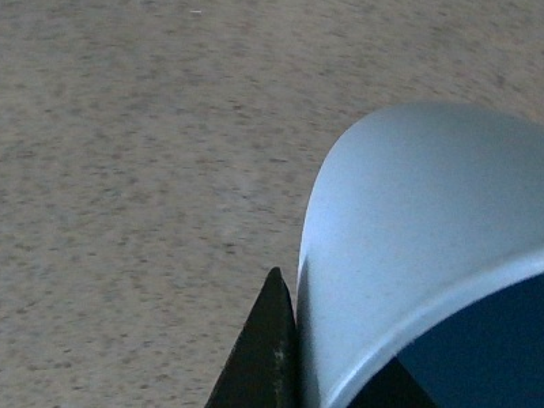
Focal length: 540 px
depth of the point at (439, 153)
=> ~9.8 cm
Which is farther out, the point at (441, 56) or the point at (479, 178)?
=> The point at (441, 56)
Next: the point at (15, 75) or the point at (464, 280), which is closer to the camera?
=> The point at (464, 280)
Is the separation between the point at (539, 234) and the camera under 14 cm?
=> Yes
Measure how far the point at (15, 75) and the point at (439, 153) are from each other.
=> ~23.2 cm
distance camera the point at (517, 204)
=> ~7.2 cm
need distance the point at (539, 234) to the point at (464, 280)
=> ~1.0 cm
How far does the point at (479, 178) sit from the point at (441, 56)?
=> ~23.2 cm
